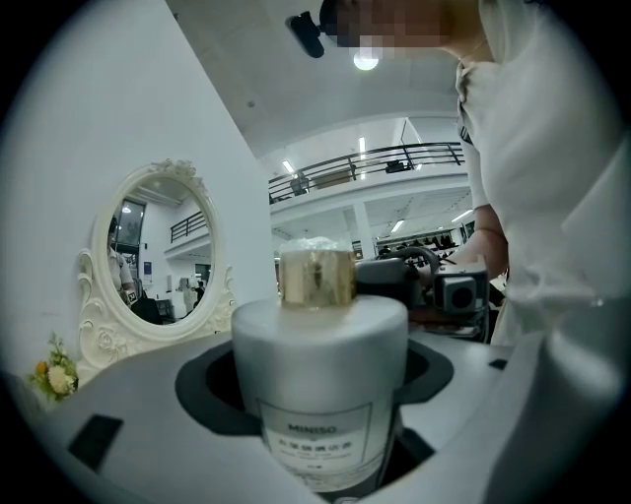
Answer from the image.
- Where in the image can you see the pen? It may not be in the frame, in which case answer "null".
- null
- Locate the gold cap and estimate the distance from the camera (metres). It may not be in the frame, in which case answer "null".
- (x=317, y=278), 0.08 m
